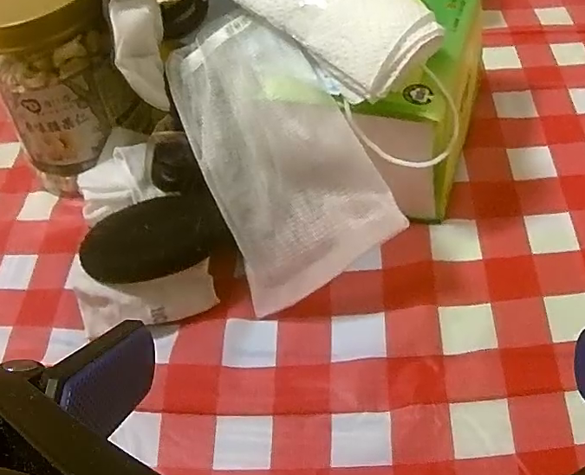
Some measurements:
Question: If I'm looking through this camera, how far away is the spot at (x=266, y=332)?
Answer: ~32.7 cm

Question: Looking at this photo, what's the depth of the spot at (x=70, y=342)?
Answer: ~34.5 cm

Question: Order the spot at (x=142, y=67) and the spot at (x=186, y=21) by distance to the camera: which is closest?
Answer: the spot at (x=142, y=67)

